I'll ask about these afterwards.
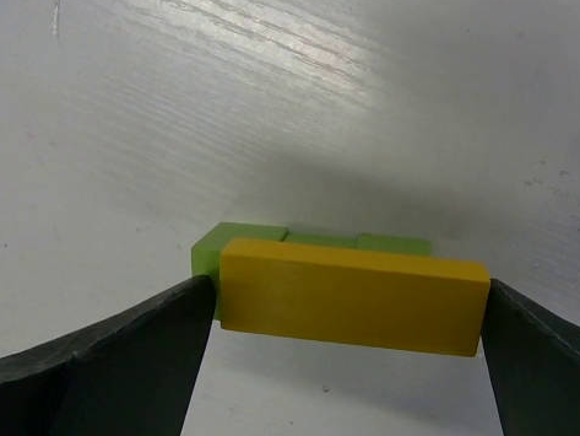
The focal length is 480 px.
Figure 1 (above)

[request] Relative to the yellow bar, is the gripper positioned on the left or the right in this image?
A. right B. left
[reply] B
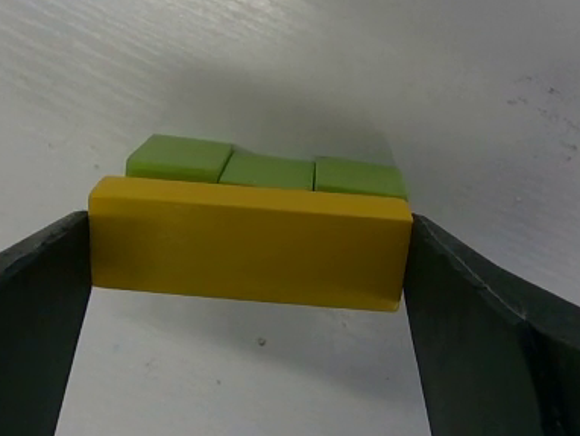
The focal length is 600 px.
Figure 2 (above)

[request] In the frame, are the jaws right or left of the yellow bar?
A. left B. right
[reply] B
